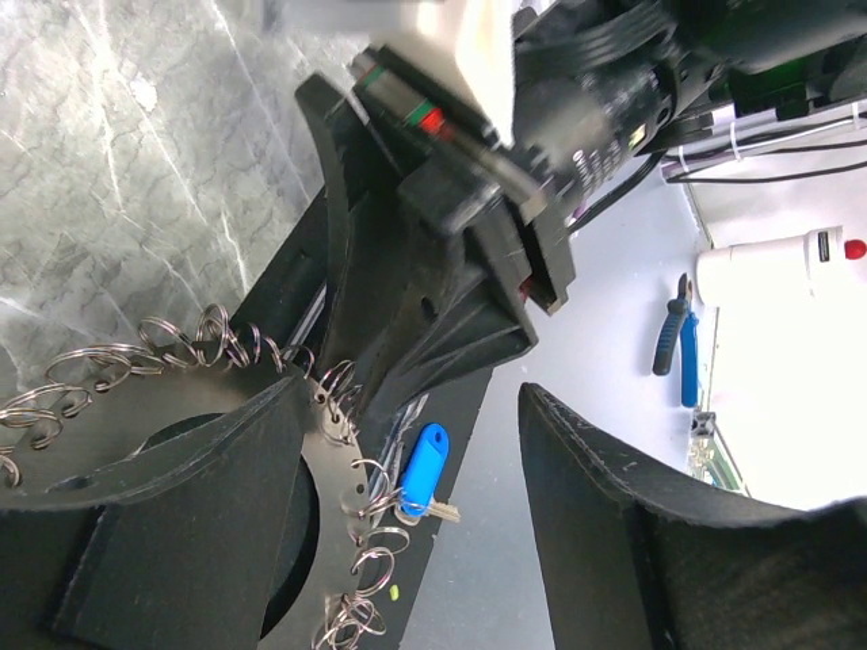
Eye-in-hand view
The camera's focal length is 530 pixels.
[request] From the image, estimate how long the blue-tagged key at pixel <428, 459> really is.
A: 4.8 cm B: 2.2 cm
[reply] A
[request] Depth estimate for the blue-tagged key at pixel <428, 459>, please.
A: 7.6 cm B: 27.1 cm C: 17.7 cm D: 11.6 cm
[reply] B
